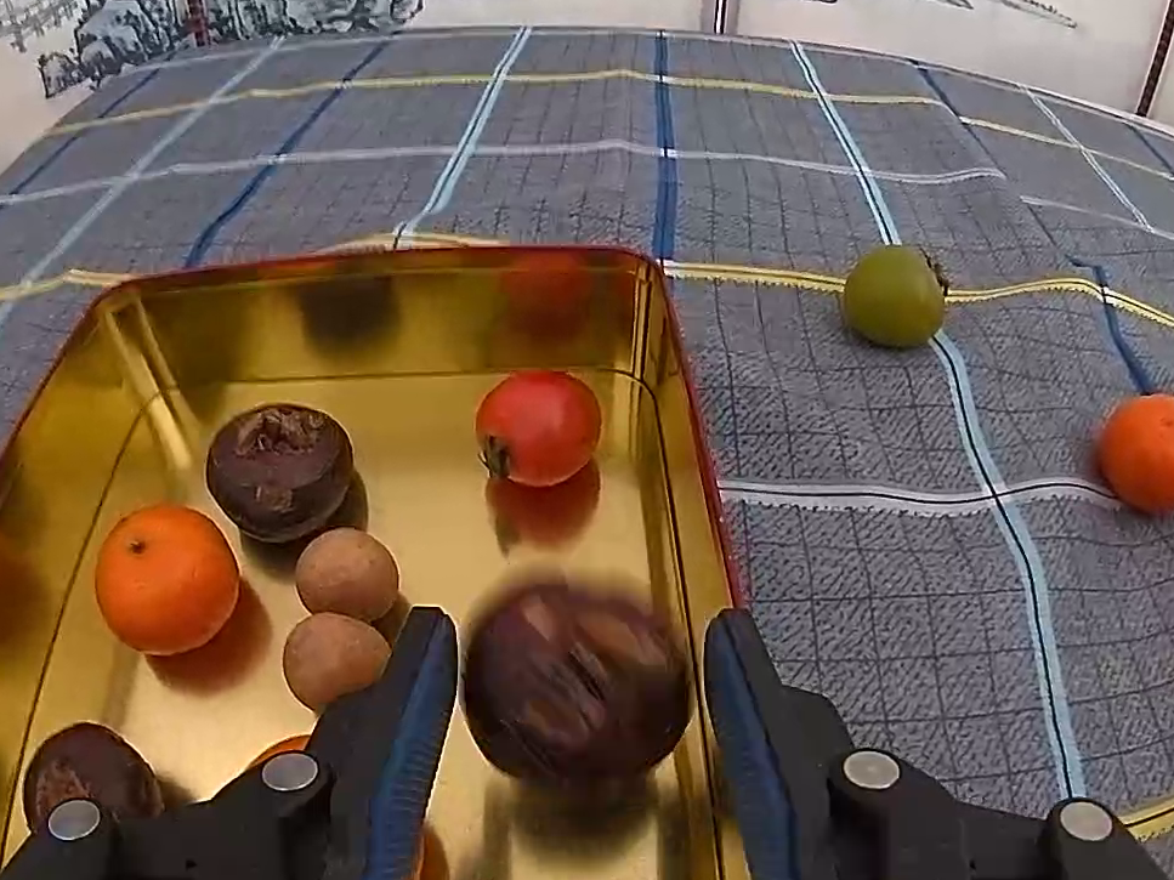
**A graduated filter darkens the photo progressively toward its bottom edge. Which of the red tomato at pixel <537, 426> or the dark brown fruit at pixel <577, 683> gets darkened more? Format: JSON**
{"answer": "the dark brown fruit"}

**Ranking the objects by how close they appear to the image's bottom edge, closest first, does the dark brown fruit at pixel <577, 683> rank above the red tomato at pixel <537, 426>? Format: JSON**
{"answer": "yes"}

**If the true camera distance of the dark brown fruit at pixel <577, 683> were mistakenly recorded as the distance of the red tomato at pixel <537, 426>, would the recorded value for the red tomato at pixel <537, 426> be too low or too high? Format: JSON**
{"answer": "too low"}

